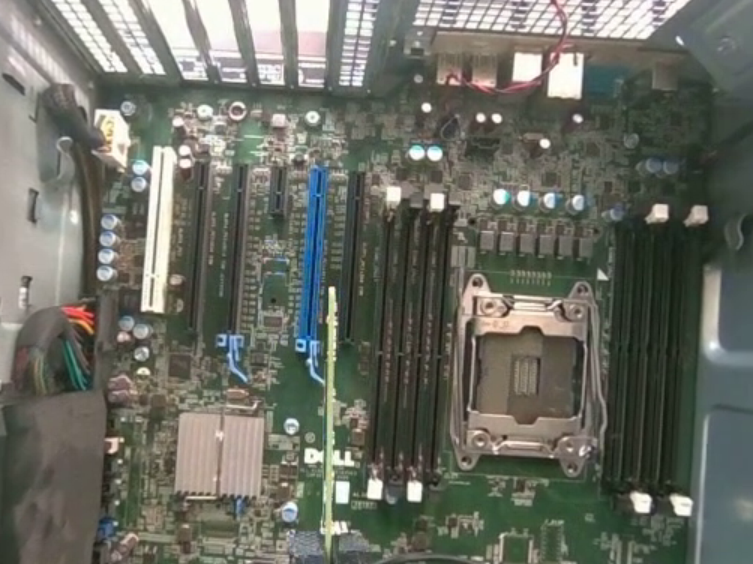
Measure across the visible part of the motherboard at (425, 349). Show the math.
Physical span ≈ 30.5 cm
Edges: (119, 332), (694, 364)
Span in the image = √((694 − 119)² + (364 − 332)²) = 576 px
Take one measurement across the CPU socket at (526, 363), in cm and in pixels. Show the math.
Physical span ≈ 8.4 cm
Edges: (521, 456), (530, 296)
Span in the image = √((530 − 521)² + (456 − 296)²) = 160 px
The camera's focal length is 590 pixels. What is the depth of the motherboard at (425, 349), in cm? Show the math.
Depth = focal length × physical span / span in the image = 590 × 30.5 / 576 = 31.2 cm
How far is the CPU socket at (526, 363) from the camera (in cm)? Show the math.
Depth = focal length × physical span / span in the image = 590 × 8.4 / 160 = 31.0 cm
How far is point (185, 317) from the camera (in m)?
0.32
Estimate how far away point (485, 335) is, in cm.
31.0
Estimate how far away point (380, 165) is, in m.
0.32
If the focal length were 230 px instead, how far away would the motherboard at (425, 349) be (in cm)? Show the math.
Depth = focal length × physical span / span in the image = 230 × 30.5 / 576 = 12.2 cm
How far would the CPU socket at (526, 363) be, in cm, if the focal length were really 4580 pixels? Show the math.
Depth = focal length × physical span / span in the image = 4580 × 8.4 / 160 = 240.4 cm
